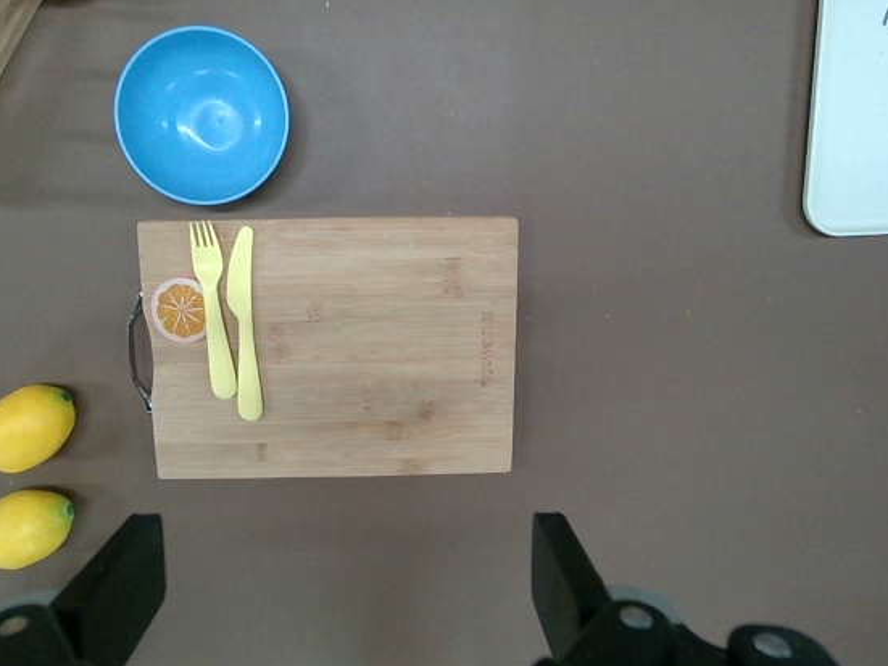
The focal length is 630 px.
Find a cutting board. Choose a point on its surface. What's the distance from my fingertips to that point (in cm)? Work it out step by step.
Where the fingertips would meet: pixel (349, 527), depth ≈ 16.4 cm
Cutting board: pixel (353, 341), depth ≈ 55.7 cm
Ahead = object depth − fingertip depth = 55.7 − 16.4 = 39.3 cm
Right of the fingertips ≈ -2.1 cm
Down from the fingertips ≈ -1.8 cm
Total distance = √(ahead² + right² + down²) = √(39.3² + (-2.1)² + (-1.8)²) = 39.4 cm
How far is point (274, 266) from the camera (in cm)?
54.3
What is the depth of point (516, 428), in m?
0.59
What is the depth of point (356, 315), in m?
0.55
